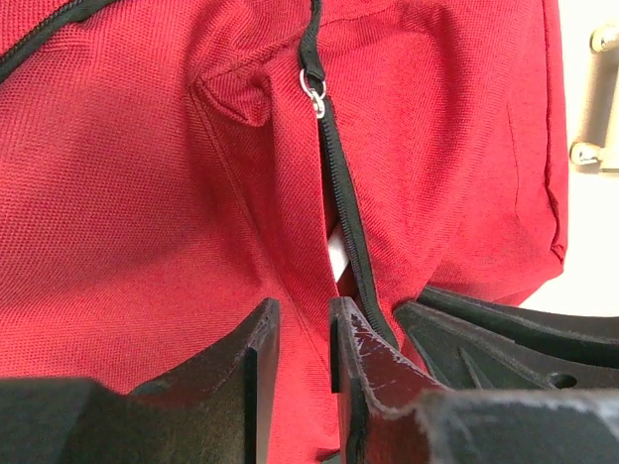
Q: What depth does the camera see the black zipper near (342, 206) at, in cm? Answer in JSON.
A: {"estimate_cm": 16.2}
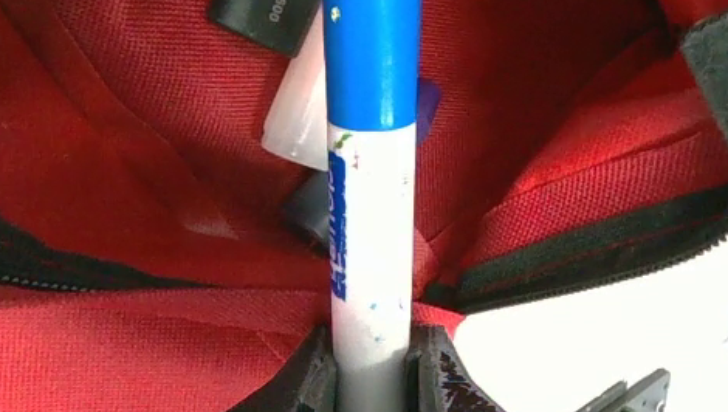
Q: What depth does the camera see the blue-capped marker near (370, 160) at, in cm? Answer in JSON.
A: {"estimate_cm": 10.7}
